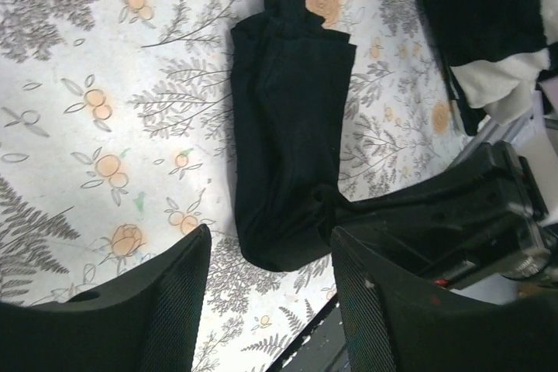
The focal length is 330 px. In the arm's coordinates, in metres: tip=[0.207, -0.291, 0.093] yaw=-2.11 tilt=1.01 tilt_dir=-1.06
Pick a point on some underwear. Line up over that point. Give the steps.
Underwear: at (287, 116)
Going straight down, the gripper lands at: (190, 213)
Offset right in the picture ≈ 0.065 m
Offset up in the picture ≈ 0.067 m
Picture right, in the arm's axes = (cos(yaw), sin(yaw)) = (cos(-2.11), sin(-2.11)) = (-0.513, -0.858)
Picture up, in the arm's axes = (-sin(yaw), cos(yaw)) = (0.858, -0.513)
Move = offset right · picture right + offset up · picture up = 0.065 · (-0.513, -0.858) + 0.067 · (0.858, -0.513) = (0.024, -0.090) m
Target = tip + move = (0.207, -0.291) + (0.024, -0.090) = (0.231, -0.381) m
Length of the move = √(0.024² + (-0.090)²) = 0.093 m
Lined up to begin with (within 0.02 m)? 0.093 ≥ 0.02, so no
